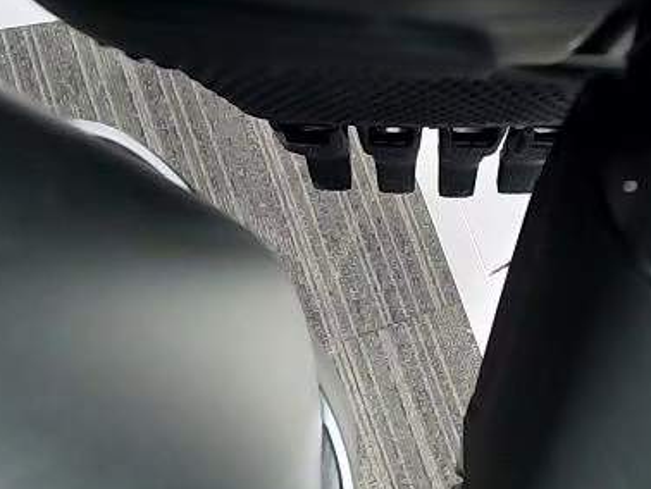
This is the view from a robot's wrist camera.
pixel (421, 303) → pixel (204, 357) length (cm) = 55.9
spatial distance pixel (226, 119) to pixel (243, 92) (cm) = 57.4
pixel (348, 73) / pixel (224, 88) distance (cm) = 2.6
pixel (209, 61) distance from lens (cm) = 6.8
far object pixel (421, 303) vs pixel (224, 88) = pixel (421, 303)
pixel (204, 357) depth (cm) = 5.4
